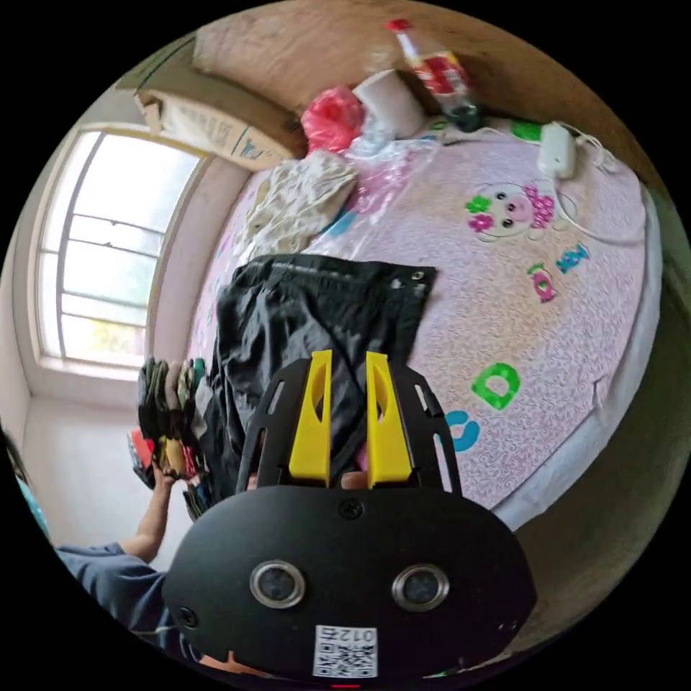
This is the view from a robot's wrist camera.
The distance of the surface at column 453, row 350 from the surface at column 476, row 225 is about 199 millimetres.
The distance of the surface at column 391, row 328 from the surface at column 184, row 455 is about 1345 millimetres.
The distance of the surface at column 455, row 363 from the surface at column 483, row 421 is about 81 millimetres.
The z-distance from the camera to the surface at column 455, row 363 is 235 millimetres.
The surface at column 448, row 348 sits 244 millimetres from the camera.
